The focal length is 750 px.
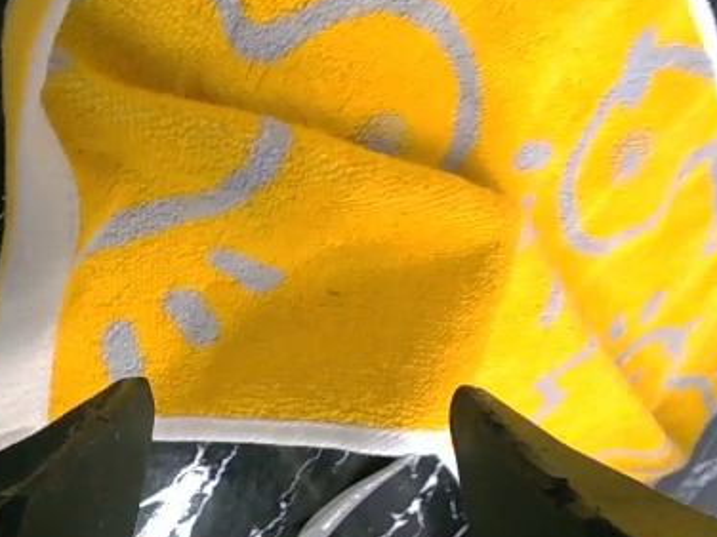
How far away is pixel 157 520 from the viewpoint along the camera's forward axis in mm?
224

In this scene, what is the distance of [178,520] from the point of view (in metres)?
0.230

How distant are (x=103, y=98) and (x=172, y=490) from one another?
13.1 cm

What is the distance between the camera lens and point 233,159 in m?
0.154

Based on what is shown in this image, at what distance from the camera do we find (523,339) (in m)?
0.260

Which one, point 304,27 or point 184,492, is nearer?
point 304,27

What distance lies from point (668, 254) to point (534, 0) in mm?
163

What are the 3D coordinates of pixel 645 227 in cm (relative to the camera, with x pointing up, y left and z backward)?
(1.5, -11.0, -29.3)

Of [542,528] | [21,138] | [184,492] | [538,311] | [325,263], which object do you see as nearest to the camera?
[542,528]

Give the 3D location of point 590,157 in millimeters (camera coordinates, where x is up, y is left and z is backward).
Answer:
(36, -75, -247)

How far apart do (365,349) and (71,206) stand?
0.083 m

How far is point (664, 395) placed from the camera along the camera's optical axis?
1.331ft

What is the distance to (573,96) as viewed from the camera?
225 millimetres

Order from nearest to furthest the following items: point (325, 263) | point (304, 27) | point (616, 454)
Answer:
point (304, 27)
point (325, 263)
point (616, 454)

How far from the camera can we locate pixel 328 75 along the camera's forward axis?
0.557 ft

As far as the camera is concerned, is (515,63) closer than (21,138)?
No

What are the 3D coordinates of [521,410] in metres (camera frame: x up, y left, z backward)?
(-0.057, -0.065, -0.298)

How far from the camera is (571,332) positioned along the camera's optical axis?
27.2 cm

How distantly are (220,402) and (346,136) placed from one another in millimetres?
74

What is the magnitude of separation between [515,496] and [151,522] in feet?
0.509

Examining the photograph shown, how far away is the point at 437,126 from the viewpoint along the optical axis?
19.8 centimetres

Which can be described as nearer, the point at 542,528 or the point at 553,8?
the point at 542,528

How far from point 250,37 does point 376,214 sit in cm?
5.0
